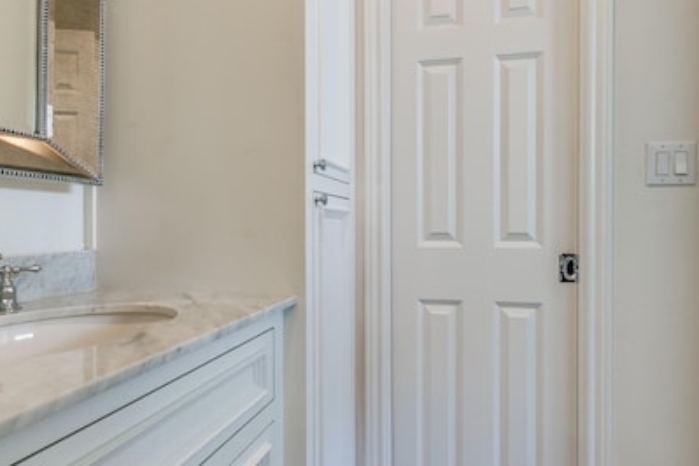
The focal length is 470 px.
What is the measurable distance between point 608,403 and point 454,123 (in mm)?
921

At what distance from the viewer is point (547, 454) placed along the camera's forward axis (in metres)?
1.36

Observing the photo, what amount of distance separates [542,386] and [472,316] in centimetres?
28

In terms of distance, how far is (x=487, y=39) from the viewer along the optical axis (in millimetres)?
1388

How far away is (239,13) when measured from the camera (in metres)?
1.07

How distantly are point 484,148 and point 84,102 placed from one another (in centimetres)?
105

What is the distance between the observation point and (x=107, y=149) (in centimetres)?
117

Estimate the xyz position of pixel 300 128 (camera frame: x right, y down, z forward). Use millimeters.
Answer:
(-103, -229, 1036)

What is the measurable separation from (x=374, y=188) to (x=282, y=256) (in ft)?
1.68

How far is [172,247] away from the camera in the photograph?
1126 millimetres

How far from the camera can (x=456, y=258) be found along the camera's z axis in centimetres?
144

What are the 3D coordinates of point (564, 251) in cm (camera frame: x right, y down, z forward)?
(64, 5, 134)

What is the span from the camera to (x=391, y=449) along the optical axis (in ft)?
4.87

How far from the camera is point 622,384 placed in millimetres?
1273

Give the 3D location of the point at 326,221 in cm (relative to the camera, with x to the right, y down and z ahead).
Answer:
(-5, -3, 119)

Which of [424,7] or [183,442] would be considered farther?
[424,7]

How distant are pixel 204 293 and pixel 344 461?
2.19ft

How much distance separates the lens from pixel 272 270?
1.06 meters

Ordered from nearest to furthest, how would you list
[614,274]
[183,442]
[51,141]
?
[183,442]
[51,141]
[614,274]

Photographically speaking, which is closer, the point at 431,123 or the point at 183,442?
the point at 183,442

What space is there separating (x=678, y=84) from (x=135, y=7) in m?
1.41

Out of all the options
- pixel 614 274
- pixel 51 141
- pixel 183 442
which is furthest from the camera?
pixel 614 274

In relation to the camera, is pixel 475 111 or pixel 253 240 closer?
pixel 253 240
